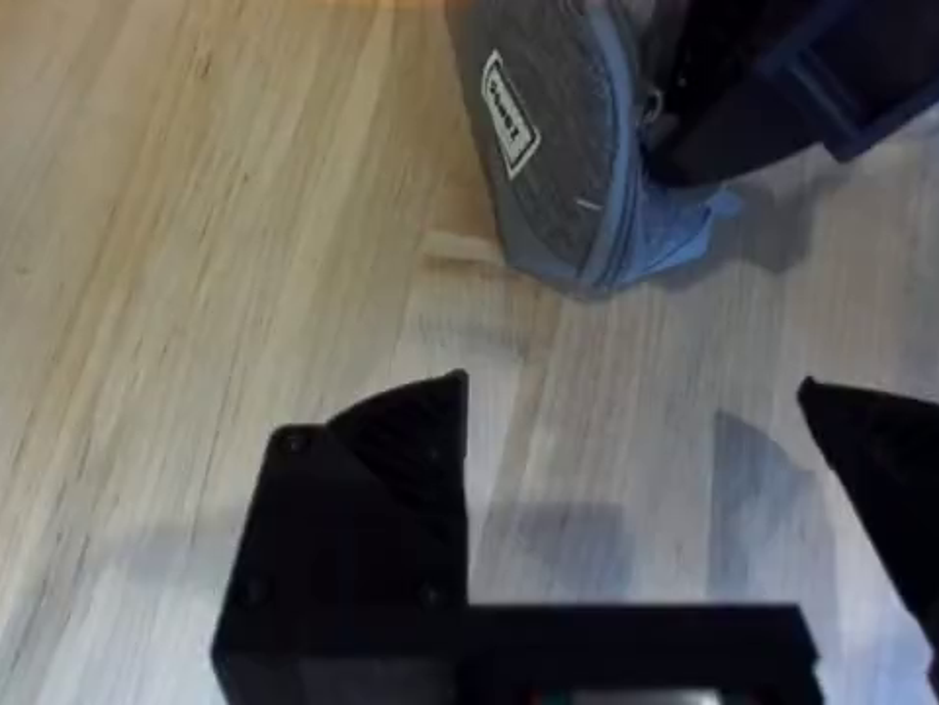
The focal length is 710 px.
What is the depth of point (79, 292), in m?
0.253
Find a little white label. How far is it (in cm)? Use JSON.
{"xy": [515, 130], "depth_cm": 24.0}
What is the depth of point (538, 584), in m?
0.239
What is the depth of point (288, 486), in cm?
14.9
